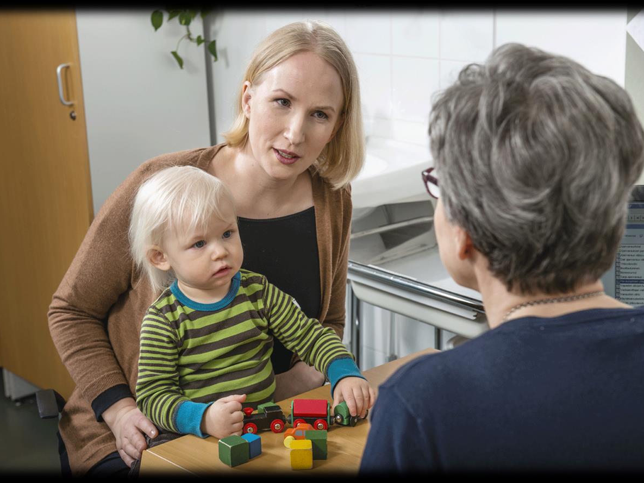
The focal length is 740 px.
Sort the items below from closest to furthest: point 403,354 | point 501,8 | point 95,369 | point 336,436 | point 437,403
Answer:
point 437,403, point 336,436, point 95,369, point 501,8, point 403,354

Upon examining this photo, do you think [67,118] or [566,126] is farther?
[67,118]

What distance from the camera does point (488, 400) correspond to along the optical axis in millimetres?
772

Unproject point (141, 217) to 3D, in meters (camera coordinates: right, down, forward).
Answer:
(-0.34, -0.04, 1.38)

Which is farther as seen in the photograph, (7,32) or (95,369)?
(7,32)

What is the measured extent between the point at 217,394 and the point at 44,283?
5.70ft

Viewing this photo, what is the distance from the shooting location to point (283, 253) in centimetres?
162

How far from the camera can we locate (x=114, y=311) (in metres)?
1.57

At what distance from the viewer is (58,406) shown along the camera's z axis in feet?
5.28

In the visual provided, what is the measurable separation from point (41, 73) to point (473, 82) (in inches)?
85.4

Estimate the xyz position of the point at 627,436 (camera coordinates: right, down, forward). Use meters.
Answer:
(0.31, 0.20, 0.77)

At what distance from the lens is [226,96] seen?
2.91 metres

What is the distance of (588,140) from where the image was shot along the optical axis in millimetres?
792

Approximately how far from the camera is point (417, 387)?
0.79 m

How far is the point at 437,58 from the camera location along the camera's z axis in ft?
7.28

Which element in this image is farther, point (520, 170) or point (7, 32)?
point (7, 32)

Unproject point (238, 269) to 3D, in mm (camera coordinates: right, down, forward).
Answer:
(-155, 52, 1381)

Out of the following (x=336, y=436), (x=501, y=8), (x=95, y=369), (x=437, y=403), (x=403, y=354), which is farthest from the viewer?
(x=403, y=354)

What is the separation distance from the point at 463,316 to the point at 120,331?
811 mm

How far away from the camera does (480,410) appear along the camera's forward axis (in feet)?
2.53

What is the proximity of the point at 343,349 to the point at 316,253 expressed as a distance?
0.29 metres

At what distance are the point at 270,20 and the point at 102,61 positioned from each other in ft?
2.03

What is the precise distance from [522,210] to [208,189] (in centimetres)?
69
